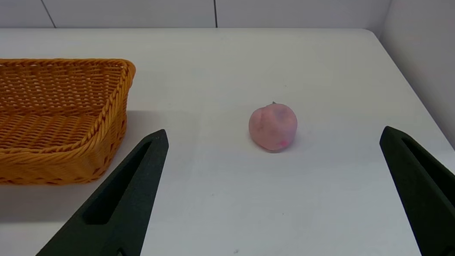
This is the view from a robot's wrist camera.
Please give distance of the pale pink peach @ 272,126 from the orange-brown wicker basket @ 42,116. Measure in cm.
~36.9 centimetres
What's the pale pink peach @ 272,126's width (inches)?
~2.6 inches
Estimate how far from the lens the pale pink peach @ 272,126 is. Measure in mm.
~364 millimetres
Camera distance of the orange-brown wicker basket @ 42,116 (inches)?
~17.5 inches
